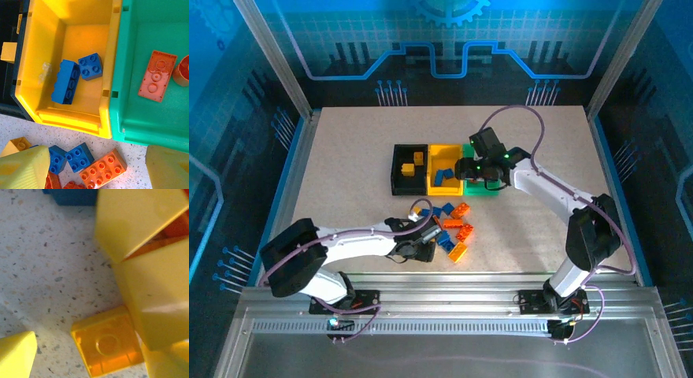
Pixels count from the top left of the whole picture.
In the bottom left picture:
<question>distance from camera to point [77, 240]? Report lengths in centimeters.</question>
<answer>Approx. 8.2 centimeters.</answer>
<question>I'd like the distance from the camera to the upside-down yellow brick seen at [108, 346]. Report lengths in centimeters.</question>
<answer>Approx. 8.2 centimeters.</answer>
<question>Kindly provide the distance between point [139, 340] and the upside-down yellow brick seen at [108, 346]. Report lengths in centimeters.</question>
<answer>Approx. 2.0 centimeters.</answer>
